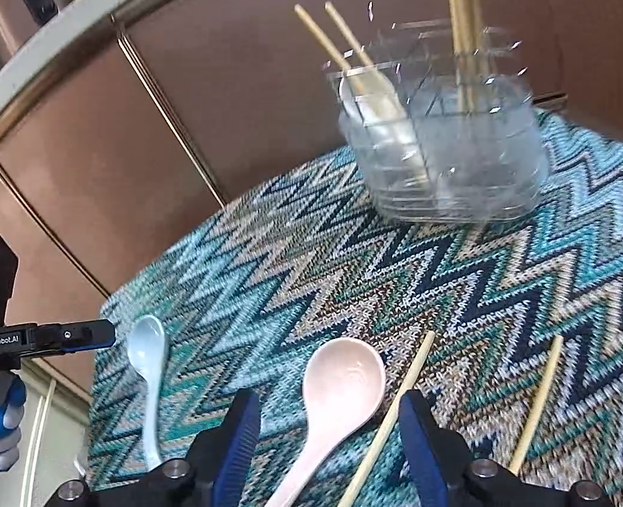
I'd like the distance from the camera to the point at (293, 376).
0.222 metres, roughly.
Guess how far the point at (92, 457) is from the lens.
Estimated at 0.234 metres.
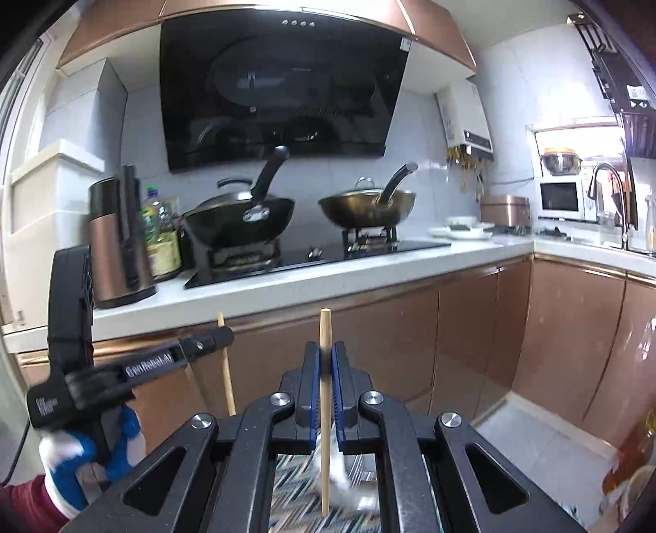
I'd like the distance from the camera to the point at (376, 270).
0.484 metres, roughly.
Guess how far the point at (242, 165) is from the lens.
Estimated at 0.865 metres.
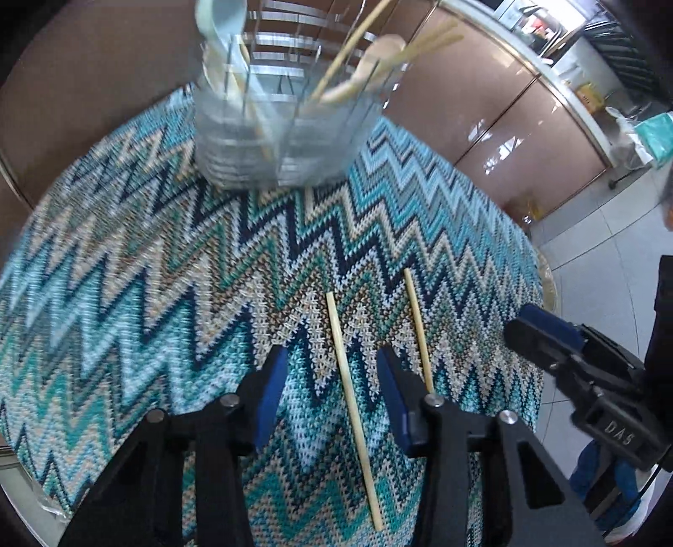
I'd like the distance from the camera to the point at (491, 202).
0.348 metres, roughly.
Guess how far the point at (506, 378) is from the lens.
Estimated at 0.224 metres.
